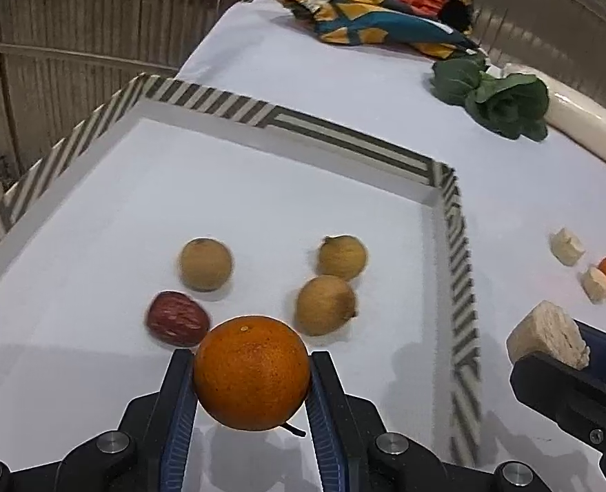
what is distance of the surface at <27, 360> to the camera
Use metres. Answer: 0.147
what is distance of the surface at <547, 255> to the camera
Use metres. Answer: 0.302
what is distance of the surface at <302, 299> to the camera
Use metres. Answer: 0.186
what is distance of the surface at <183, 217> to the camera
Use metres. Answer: 0.226
